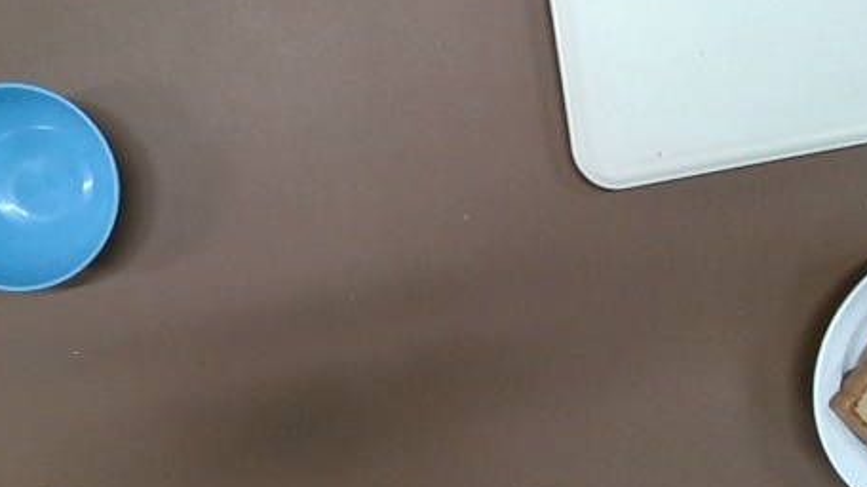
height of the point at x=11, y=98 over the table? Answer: 4.1 cm
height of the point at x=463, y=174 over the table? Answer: 0.0 cm
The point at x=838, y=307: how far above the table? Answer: 2.0 cm
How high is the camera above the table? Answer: 52.9 cm
